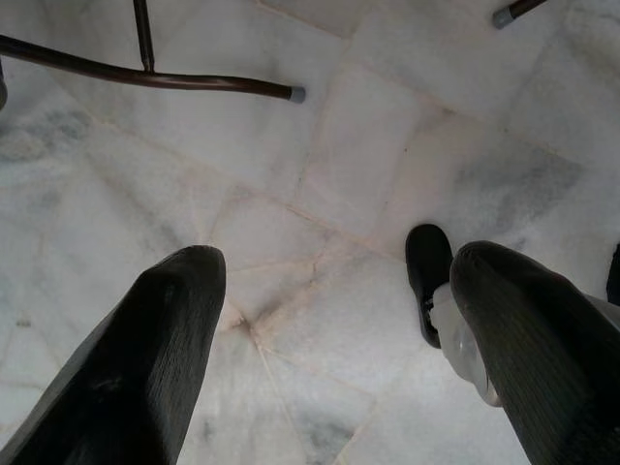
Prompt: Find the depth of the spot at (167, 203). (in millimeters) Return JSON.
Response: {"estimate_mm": 729}

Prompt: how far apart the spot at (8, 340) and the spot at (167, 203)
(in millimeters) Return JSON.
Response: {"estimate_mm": 457}

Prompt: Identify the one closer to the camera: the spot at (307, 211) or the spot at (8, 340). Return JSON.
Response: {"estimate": "spot at (307, 211)"}

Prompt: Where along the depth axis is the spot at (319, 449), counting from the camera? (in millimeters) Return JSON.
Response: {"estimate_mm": 689}

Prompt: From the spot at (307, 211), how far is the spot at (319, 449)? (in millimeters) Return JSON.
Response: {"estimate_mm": 421}

